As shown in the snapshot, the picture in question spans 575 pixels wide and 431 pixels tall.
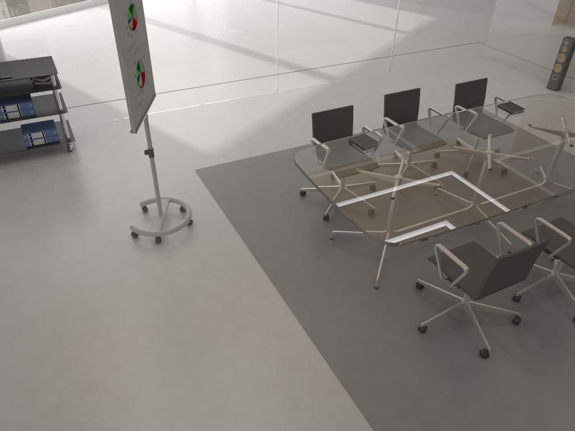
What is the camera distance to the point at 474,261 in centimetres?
333

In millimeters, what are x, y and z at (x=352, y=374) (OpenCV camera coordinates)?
(402, 986, 3083)

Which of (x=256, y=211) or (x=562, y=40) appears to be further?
(x=562, y=40)

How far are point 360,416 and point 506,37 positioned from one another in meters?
6.83

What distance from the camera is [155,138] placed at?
5.56 metres

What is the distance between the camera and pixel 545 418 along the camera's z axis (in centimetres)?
287

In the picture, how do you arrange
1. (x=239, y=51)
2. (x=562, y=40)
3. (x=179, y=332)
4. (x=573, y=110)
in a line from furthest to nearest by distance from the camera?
1. (x=562, y=40)
2. (x=239, y=51)
3. (x=573, y=110)
4. (x=179, y=332)

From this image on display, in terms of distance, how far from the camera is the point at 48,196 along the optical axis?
4.60m

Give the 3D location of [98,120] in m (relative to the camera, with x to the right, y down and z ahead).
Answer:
(-2.22, -1.12, 5.85)

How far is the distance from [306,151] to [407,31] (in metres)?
4.24

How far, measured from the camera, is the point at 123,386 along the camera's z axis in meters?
2.99

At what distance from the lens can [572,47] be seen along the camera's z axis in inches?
260

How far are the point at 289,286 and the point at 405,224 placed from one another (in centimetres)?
103

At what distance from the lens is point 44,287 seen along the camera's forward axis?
3.65m

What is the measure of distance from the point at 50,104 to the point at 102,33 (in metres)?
0.95

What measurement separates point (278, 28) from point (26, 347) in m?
4.70

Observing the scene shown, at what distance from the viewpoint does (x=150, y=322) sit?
134 inches

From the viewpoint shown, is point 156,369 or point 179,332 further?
point 179,332

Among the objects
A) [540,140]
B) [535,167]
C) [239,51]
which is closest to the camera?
[535,167]

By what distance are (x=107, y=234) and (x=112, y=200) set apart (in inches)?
20.3

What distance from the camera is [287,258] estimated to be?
13.0 ft

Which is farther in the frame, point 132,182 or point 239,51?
point 239,51

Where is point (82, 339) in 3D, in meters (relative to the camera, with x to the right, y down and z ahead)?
(-1.35, 0.82, 3.27)
